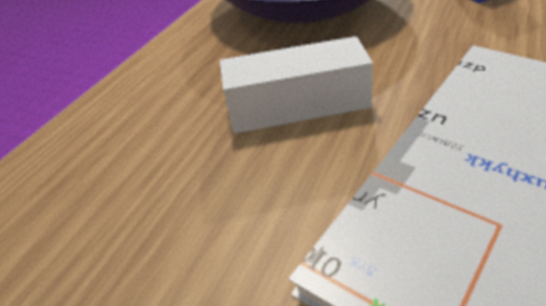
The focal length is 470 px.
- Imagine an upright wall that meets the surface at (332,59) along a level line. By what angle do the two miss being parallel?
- Roughly 89 deg
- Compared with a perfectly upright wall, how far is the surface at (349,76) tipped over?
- Roughly 1 deg
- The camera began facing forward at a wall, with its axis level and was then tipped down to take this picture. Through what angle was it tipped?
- Roughly 42 deg
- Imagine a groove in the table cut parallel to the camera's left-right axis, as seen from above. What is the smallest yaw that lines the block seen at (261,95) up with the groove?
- Roughly 9 deg
